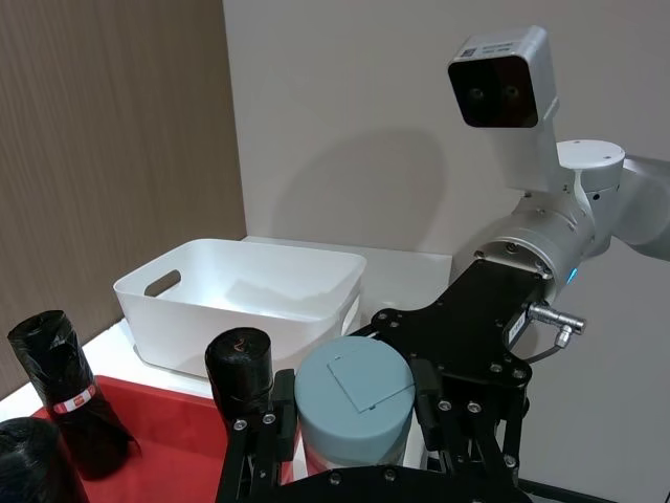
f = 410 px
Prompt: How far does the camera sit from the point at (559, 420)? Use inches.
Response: It's about 38.1 in away.

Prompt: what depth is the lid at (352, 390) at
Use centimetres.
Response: 16.4 cm or so.

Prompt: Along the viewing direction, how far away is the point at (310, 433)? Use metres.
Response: It's about 0.162 m away.

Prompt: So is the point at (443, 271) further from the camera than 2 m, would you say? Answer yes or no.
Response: no

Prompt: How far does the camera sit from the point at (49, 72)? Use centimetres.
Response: I'd estimate 50.7 cm.

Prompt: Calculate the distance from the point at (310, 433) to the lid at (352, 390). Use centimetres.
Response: Close to 2.3 cm.

